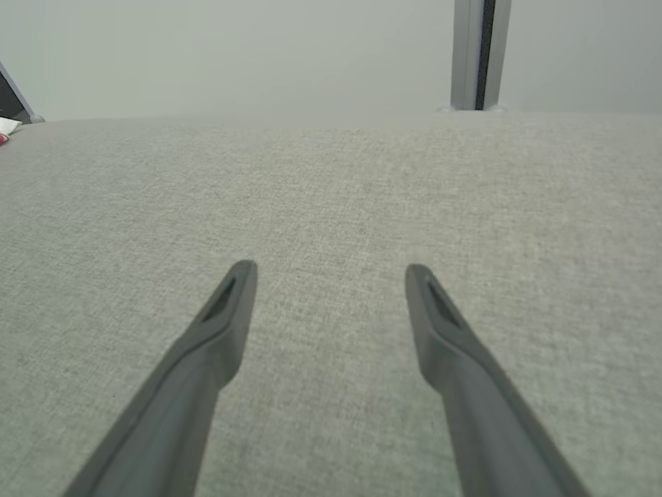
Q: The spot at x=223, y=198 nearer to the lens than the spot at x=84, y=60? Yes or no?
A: Yes.
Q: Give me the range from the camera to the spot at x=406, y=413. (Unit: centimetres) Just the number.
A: 10.3
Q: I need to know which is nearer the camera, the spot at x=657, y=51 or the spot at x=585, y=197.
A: spot at x=585, y=197
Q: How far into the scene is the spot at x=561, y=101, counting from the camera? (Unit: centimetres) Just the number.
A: 48.1
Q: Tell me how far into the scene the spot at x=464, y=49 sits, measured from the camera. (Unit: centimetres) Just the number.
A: 48.7
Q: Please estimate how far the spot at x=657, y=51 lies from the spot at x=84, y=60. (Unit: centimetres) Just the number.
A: 93.1
